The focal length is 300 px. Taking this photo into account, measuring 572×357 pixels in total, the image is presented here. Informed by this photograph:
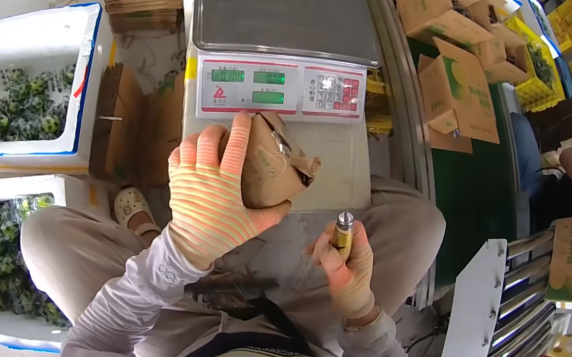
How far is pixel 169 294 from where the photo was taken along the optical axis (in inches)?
11.04

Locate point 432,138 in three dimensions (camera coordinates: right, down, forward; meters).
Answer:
(0.328, -0.080, 0.591)

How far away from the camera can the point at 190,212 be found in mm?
280

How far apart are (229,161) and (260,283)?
1.993 ft

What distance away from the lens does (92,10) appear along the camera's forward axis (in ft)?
1.575

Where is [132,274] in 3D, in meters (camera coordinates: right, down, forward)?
(-0.156, 0.105, 0.269)

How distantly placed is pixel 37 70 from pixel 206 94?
693mm

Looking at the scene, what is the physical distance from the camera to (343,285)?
1.076ft

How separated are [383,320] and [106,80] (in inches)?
28.47

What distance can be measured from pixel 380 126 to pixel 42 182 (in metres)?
1.004

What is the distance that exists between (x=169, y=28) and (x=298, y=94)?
0.622 m

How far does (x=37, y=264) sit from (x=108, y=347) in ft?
0.461

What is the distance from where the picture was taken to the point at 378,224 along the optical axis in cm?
52.7

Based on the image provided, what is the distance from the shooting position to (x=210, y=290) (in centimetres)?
76.8

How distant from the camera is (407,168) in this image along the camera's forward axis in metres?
0.609

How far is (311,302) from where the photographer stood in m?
0.553

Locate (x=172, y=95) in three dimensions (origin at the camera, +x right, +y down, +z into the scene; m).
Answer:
(-0.283, -0.211, 0.685)

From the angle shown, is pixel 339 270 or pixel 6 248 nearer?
pixel 339 270

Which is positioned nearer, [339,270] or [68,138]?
[339,270]

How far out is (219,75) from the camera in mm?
460
